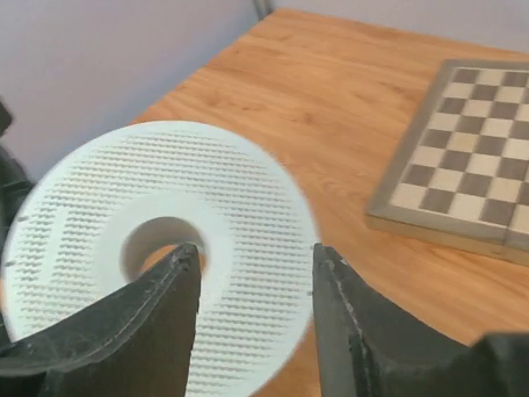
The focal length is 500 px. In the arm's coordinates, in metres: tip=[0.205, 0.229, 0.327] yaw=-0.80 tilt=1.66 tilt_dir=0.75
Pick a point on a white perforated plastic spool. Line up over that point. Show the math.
White perforated plastic spool: at (169, 181)
Spot straight below the gripper: below the picture
Offset right in the picture ≈ -0.091 m
Offset up in the picture ≈ 0.146 m
Picture right, in the arm's axes = (cos(yaw), sin(yaw)) = (cos(-0.80), sin(-0.80)) = (0.697, -0.717)
Picture up, in the arm's axes = (-sin(yaw), cos(yaw)) = (0.717, 0.697)
Move = offset right × picture right + offset up × picture up = -0.091 × (0.697, -0.717) + 0.146 × (0.717, 0.697) = (0.041, 0.167) m
New position = tip + move = (0.205, 0.229) + (0.041, 0.167) = (0.246, 0.396) m
Length of the move = √(0.041² + 0.167²) = 0.172 m
Already lined up (within 0.02 m)? 0.172 ≥ 0.02, so no
